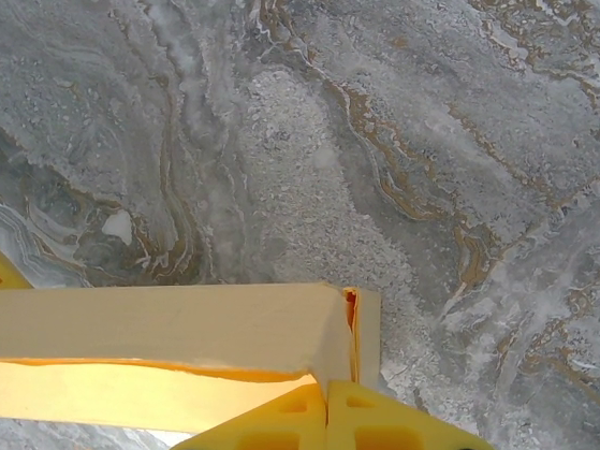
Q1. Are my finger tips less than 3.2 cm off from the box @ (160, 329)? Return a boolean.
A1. False

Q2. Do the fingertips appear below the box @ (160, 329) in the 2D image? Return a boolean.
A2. True

